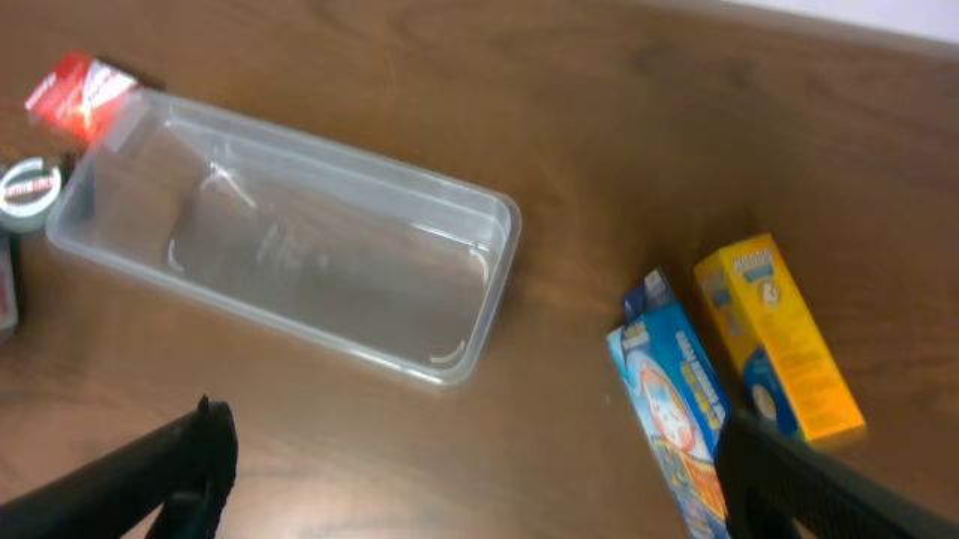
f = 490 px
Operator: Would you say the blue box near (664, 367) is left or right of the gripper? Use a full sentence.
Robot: Compared with the jaws, the blue box near (664, 367) is off to the right.
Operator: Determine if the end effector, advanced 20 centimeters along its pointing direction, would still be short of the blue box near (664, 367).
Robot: no
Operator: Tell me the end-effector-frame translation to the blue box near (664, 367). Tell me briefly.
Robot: It's 11.5 centimeters right, 10.7 centimeters down and 17.3 centimeters forward.
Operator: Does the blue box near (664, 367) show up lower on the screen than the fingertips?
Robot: No.
